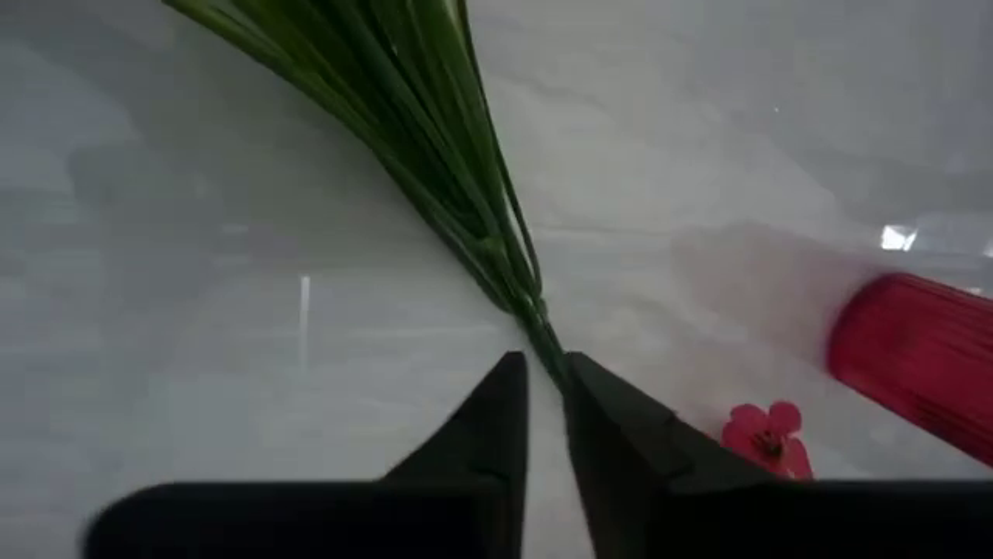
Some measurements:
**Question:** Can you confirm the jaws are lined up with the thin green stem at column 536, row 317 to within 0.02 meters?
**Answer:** Yes

